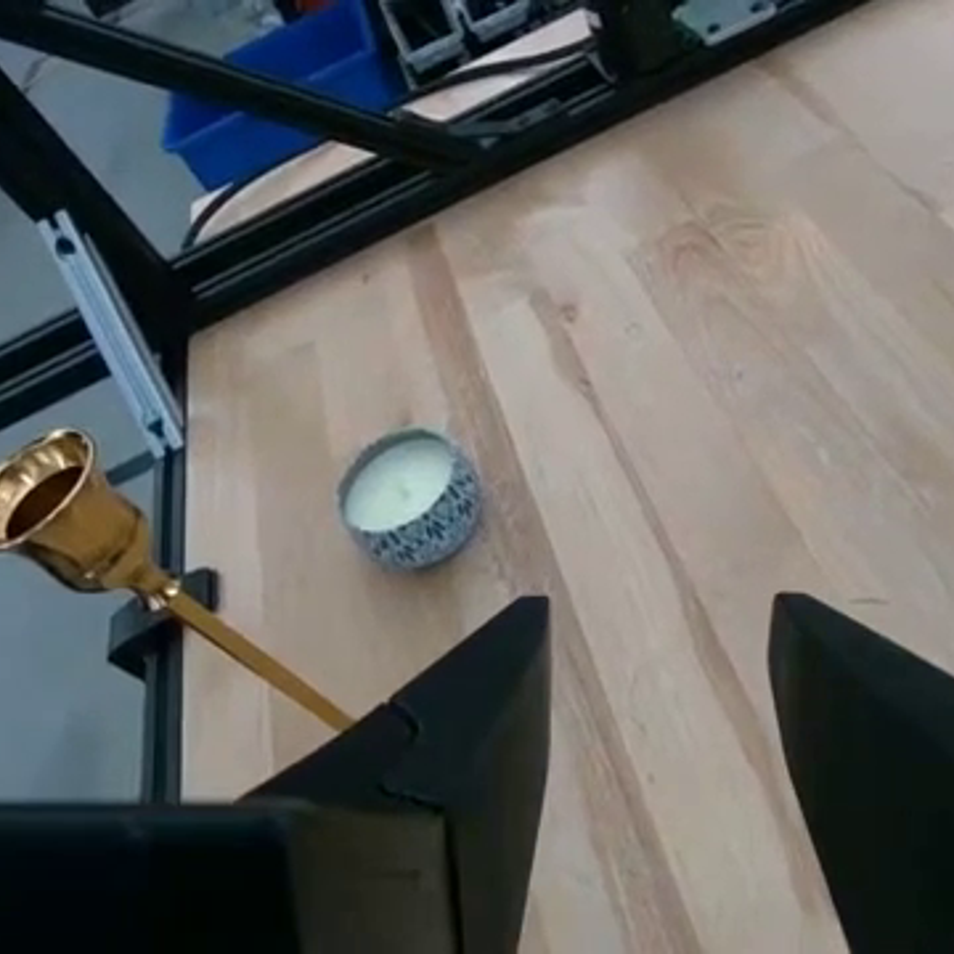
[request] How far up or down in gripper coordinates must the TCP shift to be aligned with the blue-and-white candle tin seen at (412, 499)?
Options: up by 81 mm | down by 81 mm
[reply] down by 81 mm
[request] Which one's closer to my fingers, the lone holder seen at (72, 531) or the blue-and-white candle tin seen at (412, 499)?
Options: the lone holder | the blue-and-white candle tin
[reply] the lone holder
